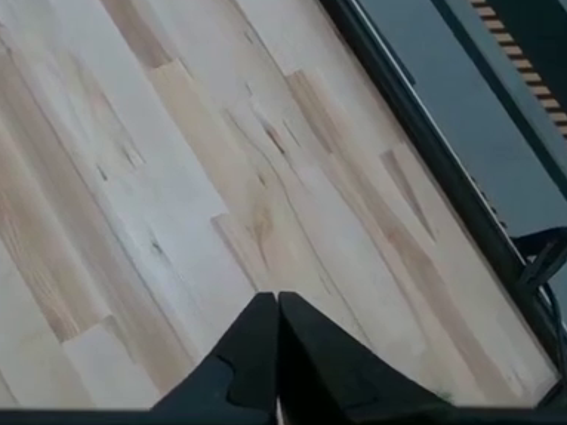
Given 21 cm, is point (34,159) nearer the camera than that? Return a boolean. false
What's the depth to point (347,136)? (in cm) approx. 51.1 cm
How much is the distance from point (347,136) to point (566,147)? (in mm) approx. 1875 mm
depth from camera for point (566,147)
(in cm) approx. 205.1 cm
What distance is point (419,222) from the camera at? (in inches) approx. 20.3 in
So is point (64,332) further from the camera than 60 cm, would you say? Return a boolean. false
